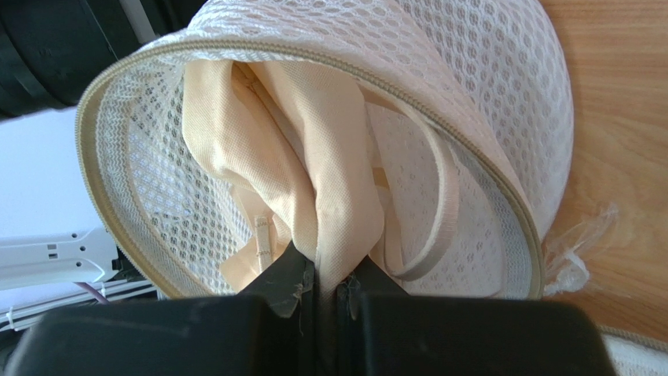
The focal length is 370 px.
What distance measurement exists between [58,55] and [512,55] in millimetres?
174

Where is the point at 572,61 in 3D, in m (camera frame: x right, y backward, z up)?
(0.079, -0.124, 0.042)

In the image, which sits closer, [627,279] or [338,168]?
[338,168]

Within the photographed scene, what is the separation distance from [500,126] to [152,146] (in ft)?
0.394

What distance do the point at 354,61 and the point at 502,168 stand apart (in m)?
0.049

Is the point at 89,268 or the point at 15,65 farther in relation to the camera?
the point at 89,268

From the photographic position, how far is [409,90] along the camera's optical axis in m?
0.091

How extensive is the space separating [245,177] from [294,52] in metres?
0.039

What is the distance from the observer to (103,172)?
0.127 metres

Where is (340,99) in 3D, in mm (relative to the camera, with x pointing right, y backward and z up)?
(2, -96, 23)

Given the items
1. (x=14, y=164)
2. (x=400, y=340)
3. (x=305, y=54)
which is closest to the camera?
(x=400, y=340)

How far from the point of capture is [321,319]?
8.4 centimetres

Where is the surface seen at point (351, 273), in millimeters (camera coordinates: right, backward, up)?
(4, -94, -22)

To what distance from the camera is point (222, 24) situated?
0.301 ft

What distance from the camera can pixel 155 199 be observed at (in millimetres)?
139

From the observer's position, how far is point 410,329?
3.3cm

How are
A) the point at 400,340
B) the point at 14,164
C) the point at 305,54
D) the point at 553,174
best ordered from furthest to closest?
the point at 14,164
the point at 553,174
the point at 305,54
the point at 400,340

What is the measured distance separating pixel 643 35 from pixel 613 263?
70 millimetres

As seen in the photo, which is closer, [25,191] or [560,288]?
[560,288]

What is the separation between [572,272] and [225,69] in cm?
13.4

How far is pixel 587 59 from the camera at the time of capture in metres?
0.120

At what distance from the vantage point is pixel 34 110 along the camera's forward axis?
0.542 ft

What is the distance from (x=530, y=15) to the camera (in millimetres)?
121
